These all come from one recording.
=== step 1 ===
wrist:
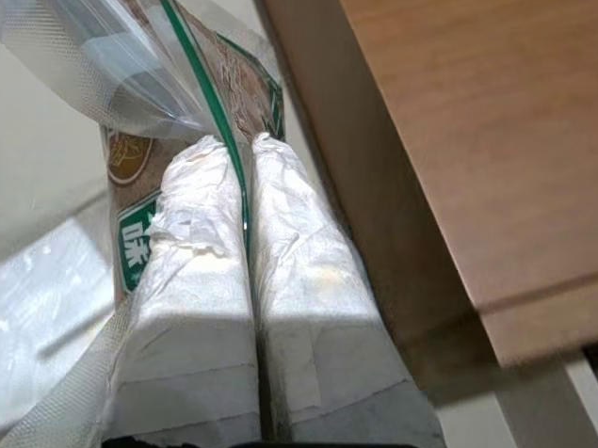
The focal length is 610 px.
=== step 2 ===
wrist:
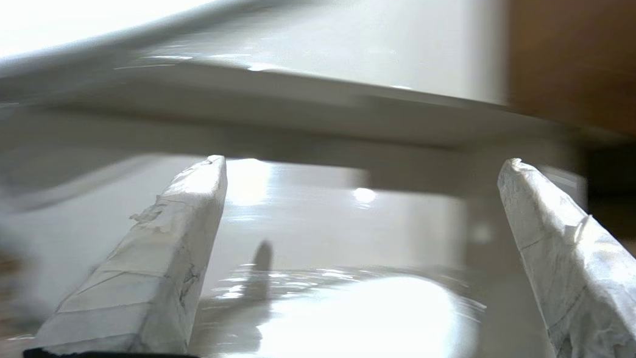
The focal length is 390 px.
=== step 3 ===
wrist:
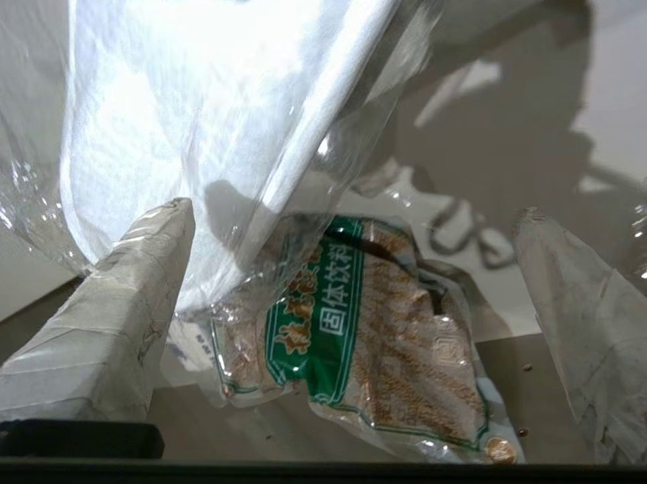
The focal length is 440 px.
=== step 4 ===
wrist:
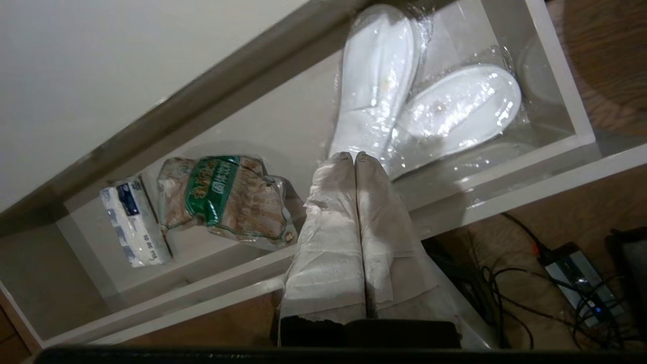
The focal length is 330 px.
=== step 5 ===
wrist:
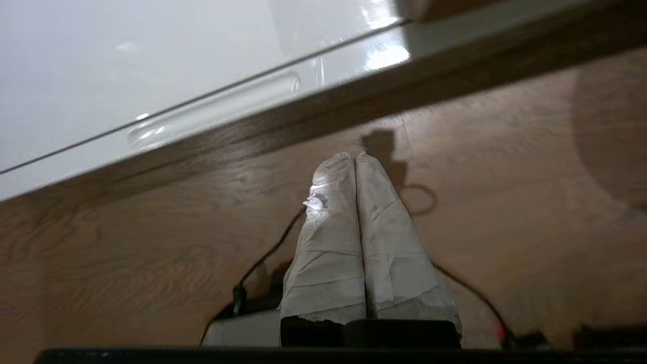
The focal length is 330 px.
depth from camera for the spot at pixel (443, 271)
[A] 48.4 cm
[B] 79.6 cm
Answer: B
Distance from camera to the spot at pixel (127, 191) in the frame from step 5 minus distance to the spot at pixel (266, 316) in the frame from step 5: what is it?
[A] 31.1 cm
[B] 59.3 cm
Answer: A
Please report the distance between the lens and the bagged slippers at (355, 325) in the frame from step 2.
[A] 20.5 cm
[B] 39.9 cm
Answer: B
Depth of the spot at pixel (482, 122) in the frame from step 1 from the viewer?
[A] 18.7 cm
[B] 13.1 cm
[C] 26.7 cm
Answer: C
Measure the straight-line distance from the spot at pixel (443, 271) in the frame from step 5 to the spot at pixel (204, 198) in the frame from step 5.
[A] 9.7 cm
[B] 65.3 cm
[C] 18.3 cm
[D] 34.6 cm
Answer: B
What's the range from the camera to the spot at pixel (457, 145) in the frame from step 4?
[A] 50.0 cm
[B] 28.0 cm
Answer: A
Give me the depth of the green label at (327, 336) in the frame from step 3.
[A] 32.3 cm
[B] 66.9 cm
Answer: A
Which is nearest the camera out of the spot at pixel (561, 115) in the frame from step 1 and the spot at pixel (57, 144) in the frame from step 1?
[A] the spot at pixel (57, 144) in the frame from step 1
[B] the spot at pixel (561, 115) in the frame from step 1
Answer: B
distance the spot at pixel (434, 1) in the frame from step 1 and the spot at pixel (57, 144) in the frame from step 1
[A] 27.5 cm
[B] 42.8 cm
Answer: A
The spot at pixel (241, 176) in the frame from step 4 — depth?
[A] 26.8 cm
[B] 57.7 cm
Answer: B
